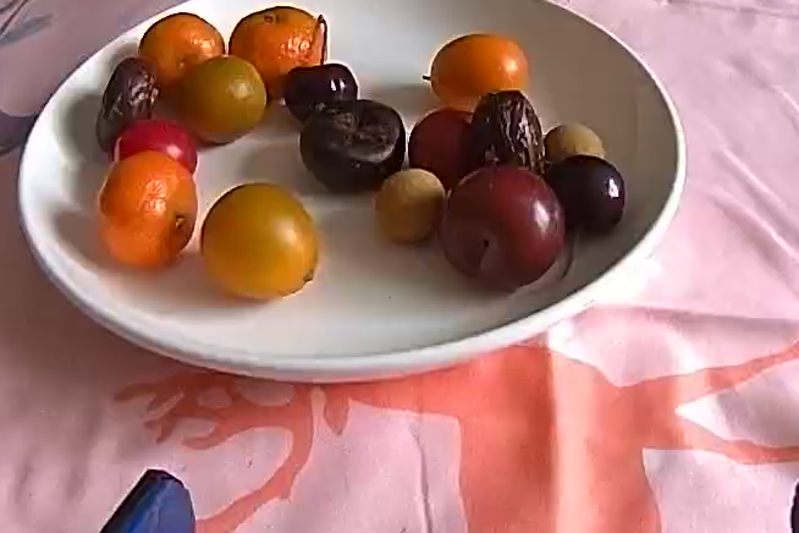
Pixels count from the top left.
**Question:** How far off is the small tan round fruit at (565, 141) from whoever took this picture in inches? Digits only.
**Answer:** 11.0

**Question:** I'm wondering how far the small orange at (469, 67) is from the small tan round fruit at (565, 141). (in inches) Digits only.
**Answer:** 2.3

